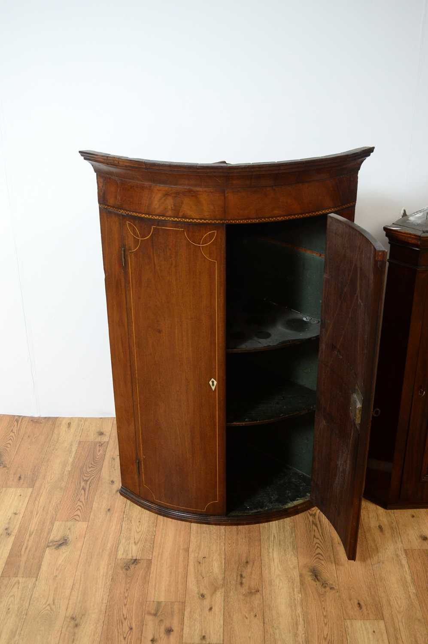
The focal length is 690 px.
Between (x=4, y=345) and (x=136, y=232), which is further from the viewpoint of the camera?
(x=4, y=345)

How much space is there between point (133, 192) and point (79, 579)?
160 centimetres

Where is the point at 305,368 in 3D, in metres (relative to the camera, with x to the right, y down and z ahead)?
(0.43, 0.22, 3.26)

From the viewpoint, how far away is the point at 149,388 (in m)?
2.99

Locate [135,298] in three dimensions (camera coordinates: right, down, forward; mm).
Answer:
(-319, -95, 2826)

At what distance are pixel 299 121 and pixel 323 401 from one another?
1.31m

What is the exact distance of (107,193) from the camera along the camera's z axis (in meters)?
2.73

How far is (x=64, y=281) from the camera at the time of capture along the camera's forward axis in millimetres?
3619

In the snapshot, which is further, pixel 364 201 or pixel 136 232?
pixel 364 201

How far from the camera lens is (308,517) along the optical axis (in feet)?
10.6

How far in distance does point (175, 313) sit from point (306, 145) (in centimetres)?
112

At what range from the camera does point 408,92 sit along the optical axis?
10.5ft

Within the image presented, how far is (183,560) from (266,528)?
1.37 ft

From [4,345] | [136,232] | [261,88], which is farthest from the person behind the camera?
[4,345]

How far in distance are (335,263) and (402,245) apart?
33 cm

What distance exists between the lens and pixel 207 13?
3082mm

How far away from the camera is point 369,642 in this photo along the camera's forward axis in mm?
2605

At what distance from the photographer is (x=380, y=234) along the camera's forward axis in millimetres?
3463

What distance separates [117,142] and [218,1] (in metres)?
0.77

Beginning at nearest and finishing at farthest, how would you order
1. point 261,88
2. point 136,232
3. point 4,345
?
point 136,232
point 261,88
point 4,345

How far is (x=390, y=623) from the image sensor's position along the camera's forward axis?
2.68 metres

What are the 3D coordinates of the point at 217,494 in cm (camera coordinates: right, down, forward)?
(2, 78, 311)
